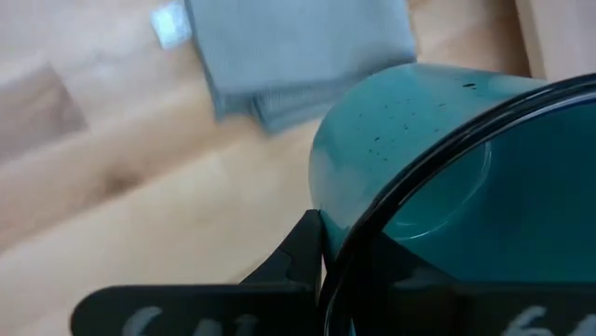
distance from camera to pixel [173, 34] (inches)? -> The camera sees pixel [173, 34] at a depth of 7.5 in.
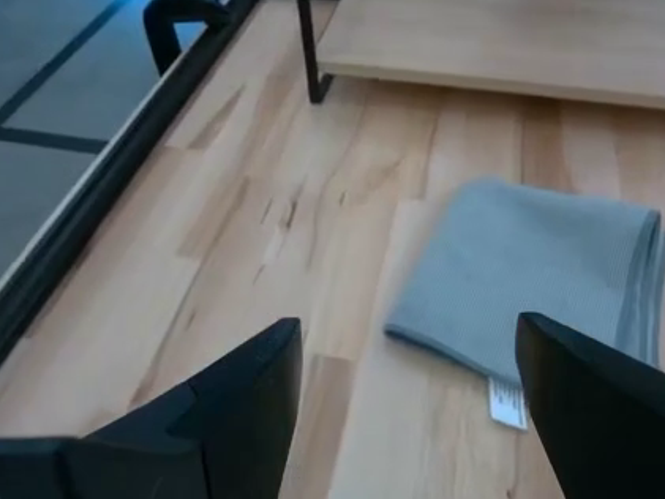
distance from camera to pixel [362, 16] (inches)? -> The camera sees pixel [362, 16] at a depth of 20.1 in.
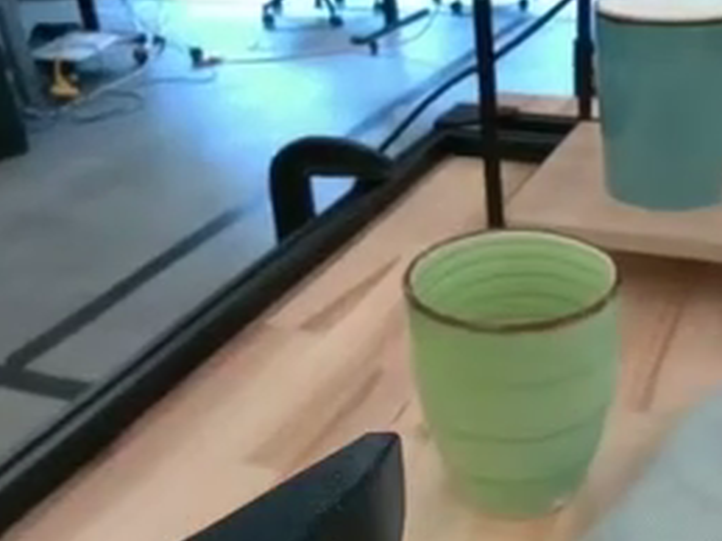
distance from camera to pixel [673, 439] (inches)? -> The camera sees pixel [673, 439] at a depth of 15.3 in.
